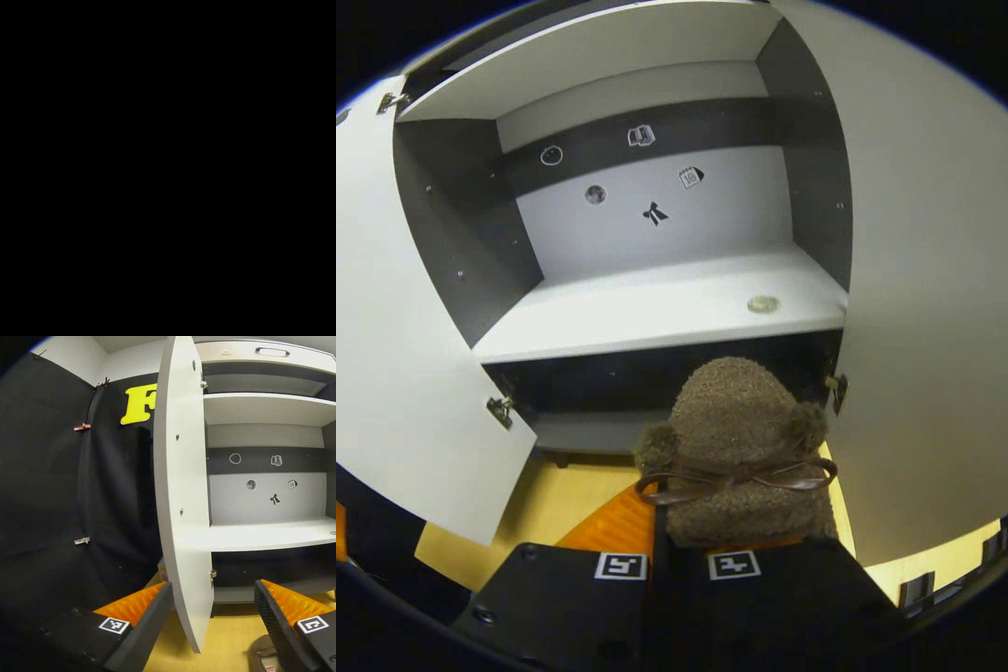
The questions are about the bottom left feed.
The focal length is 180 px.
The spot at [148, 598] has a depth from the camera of 122 mm.
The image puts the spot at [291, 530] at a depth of 432 mm.
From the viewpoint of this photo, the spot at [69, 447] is 817 mm away.
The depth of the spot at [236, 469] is 605 mm.
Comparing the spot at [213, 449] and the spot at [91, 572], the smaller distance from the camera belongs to the spot at [213, 449].
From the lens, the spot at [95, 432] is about 914 mm away.
